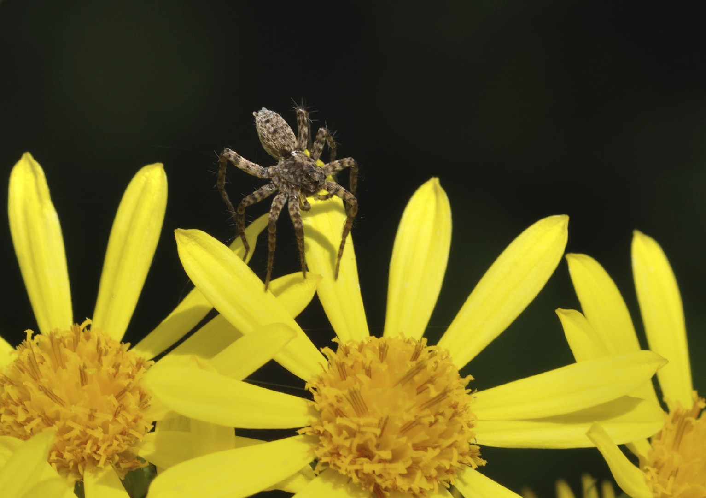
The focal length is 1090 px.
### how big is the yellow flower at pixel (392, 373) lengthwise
I'd say 2.5 cm.

